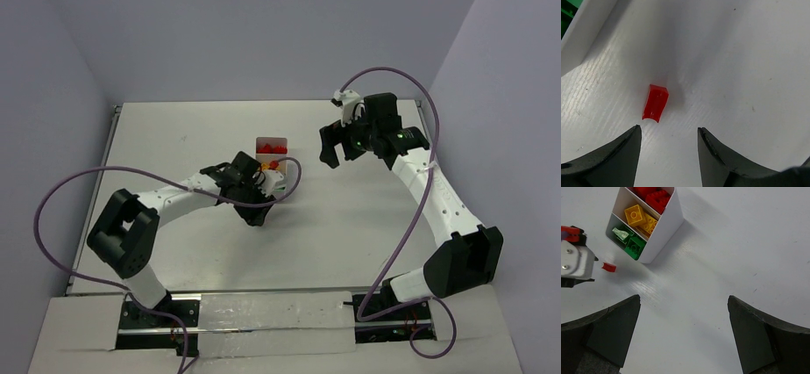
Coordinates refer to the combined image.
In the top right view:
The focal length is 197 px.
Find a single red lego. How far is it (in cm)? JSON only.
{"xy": [655, 103], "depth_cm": 17.0}
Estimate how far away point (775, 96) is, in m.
0.201
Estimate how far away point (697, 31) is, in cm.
16.6
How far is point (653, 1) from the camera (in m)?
0.153
